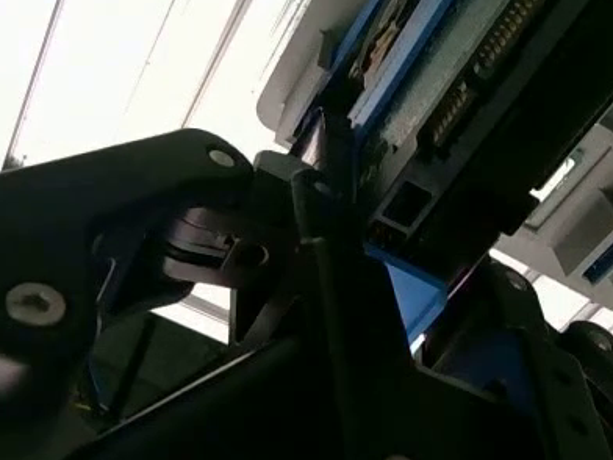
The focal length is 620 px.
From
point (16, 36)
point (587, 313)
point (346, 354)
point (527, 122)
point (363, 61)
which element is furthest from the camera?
point (587, 313)

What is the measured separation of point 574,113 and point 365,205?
4.2 cm

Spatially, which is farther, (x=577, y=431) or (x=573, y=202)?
(x=573, y=202)

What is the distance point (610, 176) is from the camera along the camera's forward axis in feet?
0.840

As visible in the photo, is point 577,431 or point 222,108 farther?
point 222,108

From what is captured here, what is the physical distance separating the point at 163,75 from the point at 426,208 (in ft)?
0.591

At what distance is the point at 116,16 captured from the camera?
24.9 centimetres

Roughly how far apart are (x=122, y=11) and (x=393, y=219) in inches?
7.12

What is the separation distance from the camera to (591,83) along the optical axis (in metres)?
0.096

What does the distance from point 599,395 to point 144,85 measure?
0.218 m

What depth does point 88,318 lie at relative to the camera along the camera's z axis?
7.1cm

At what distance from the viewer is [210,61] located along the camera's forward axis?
256mm

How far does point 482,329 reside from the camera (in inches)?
4.43

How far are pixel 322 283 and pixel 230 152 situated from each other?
37mm

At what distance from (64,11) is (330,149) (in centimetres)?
16.6

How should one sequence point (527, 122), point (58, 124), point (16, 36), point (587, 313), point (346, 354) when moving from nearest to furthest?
point (346, 354) < point (527, 122) < point (16, 36) < point (58, 124) < point (587, 313)

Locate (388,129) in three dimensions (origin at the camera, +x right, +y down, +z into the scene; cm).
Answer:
(1.8, -2.2, 13.1)

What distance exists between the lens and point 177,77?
0.261 m

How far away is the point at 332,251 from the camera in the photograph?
96mm

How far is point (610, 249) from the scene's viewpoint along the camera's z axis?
0.843 ft

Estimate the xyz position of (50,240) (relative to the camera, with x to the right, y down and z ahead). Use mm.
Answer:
(-32, 1, 78)

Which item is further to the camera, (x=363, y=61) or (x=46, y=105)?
(x=46, y=105)

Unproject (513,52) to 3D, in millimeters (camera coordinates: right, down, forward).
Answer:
(34, -29, 100)
